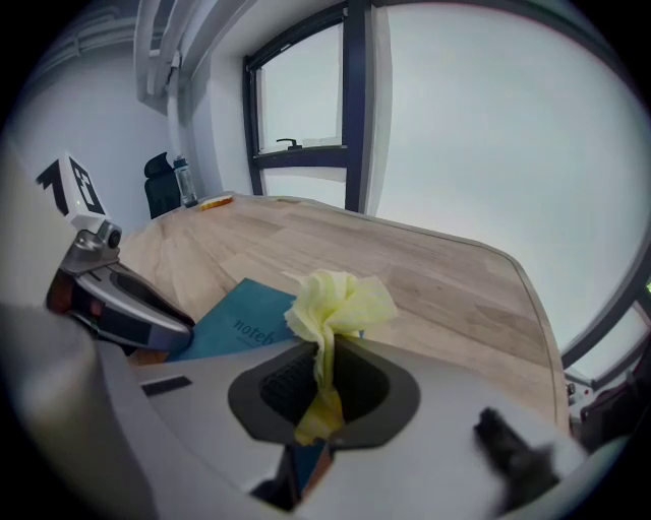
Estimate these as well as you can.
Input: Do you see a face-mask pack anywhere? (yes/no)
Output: no
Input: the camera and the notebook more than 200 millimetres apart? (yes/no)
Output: no
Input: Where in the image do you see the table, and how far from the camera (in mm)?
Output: <427, 264>, 212 millimetres
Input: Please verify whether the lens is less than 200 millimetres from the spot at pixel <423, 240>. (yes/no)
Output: no
